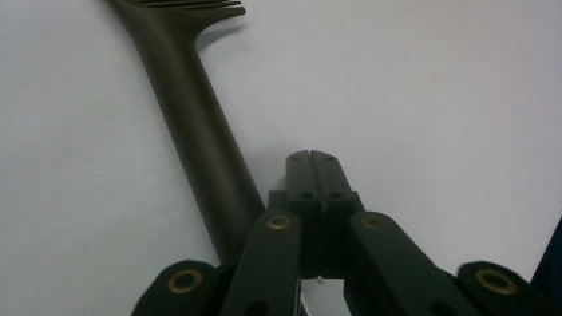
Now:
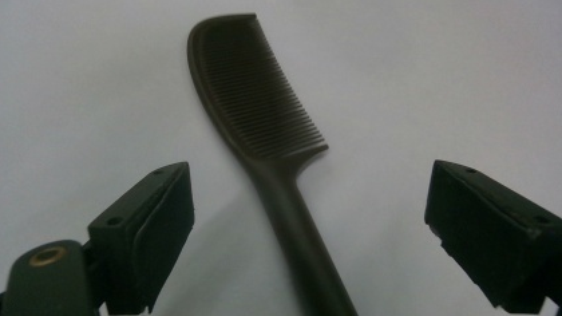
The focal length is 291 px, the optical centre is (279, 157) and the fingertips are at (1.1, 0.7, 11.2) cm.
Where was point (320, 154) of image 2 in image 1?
[235, 23]
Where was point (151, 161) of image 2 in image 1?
out of view
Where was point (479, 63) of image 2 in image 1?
out of view
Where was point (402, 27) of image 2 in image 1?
out of view
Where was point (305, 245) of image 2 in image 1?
[194, 108]
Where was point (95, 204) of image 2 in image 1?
out of view
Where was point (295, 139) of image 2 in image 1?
out of view
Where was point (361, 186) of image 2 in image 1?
[287, 69]
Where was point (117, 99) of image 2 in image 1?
out of view
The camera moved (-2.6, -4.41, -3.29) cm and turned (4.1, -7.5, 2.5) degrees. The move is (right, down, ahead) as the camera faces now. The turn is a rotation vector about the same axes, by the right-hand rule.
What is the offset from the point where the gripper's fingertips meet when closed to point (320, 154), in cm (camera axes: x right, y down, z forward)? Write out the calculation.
Match in image 1: (235, 23)
Lens distortion: small
Without the rotation = (235, 23) rotated by (-4.1, 7.5, -2.5) degrees = (269, 50)
Disparity in y = 50 − 154 = -104 px
Pixels from centre = 50 − 157 = -107 px
Depth = (focal length × move down − pixels from centre × move ahead) / disparity = (291 × (-4.41) − (-107) × (-3.29)) / (-104) = (-1283.31 − 352.03) / (-104) = -1635.34 / (-104) = 15.7 cm
Right of the camera = (x − centre x) × depth / focal length = (320 − 279) × 15.7 / 291 = 2.2 cm
Down from the camera = (y − centre y) × depth / focal length = (154 − 157) × 15.7 / 291 = -0.2 cm
From the fingertips = (right, down, depth) − fingertips = (2.2, -0.2, 15.7) − (1.1, 0.7, 11.2) = (1.1, -0.9, 4.5) cm
Would closing now pinch that exact spot? no
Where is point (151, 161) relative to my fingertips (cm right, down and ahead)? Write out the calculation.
Match in image 1: out of view, so can't triangulate
Estimated depth ≈ 14.2 cm
Right of the camera = (x − centre x) × depth / focal length = (151 − 279) × 14.2 / 291 = -6.2 cm
Down from the camera = (y − centre y) × depth / focal length = (161 − 157) × 14.2 / 291 = 0.2 cm
From the fingertips = (right, down, depth) − fingertips = (-6.2, 0.2, 14.2) − (1.1, 0.7, 11.2) = (-7.3, -0.5, 3.0) cm
Would closing now pinch that exact spot? no
